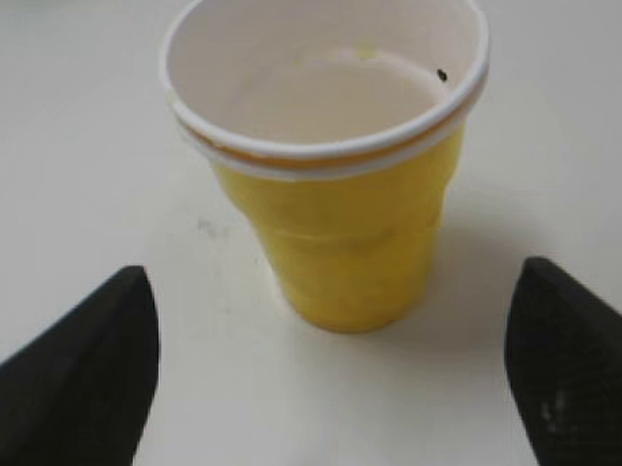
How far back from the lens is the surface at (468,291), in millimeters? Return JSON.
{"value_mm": 187}

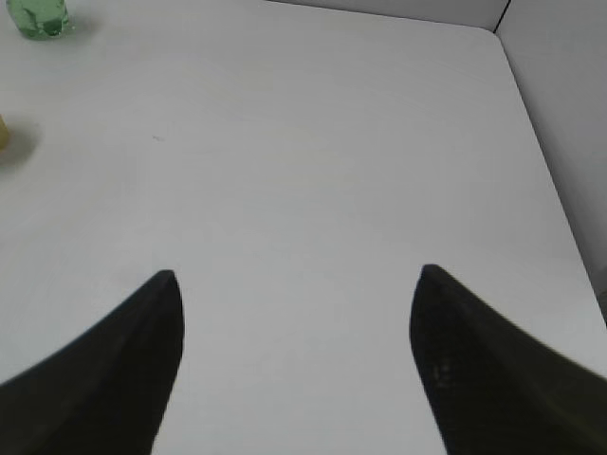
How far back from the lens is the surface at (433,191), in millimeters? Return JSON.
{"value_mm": 446}

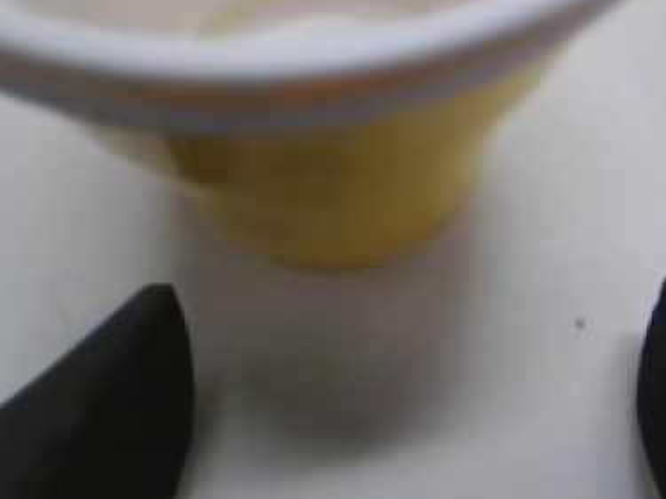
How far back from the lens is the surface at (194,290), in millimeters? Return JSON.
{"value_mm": 135}

